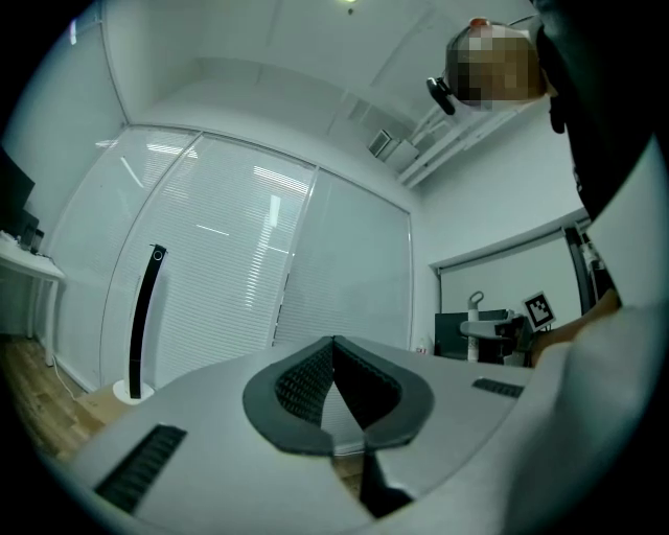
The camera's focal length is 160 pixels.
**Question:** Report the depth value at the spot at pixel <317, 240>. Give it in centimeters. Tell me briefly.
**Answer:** 113.3 cm or so.

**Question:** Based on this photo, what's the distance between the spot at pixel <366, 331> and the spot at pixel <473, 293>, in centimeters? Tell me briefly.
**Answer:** roughly 105.3 cm

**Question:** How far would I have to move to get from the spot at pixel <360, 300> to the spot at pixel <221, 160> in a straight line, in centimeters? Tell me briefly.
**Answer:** It's about 154.4 cm.

